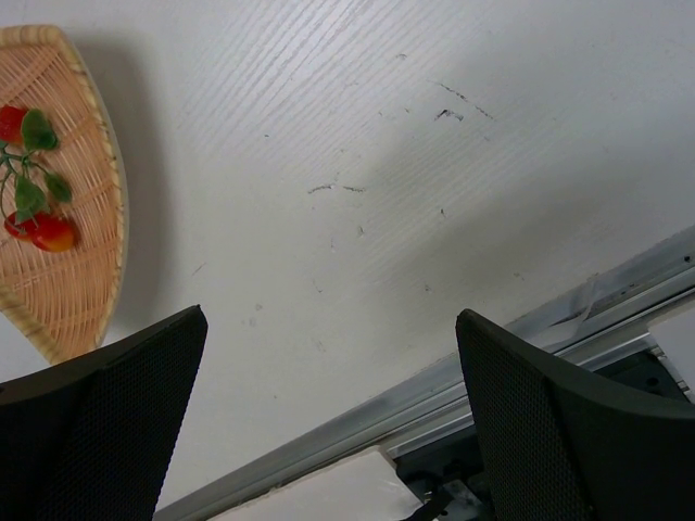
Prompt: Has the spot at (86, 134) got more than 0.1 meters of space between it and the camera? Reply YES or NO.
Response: YES.

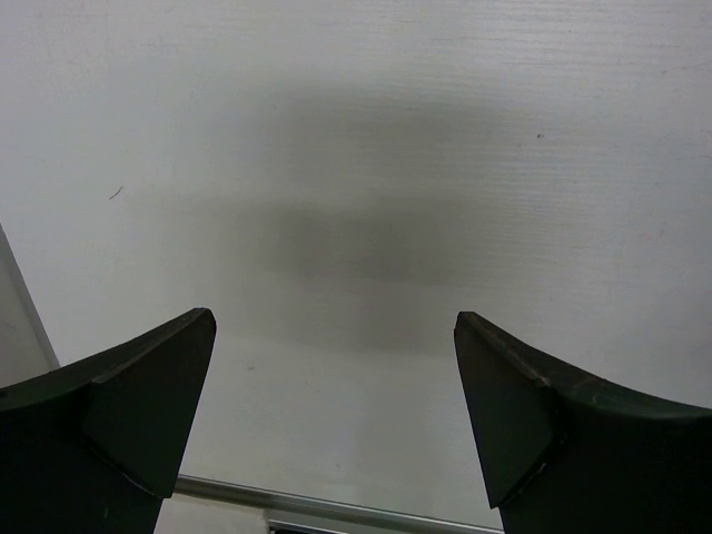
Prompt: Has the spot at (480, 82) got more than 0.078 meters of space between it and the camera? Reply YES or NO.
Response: YES.

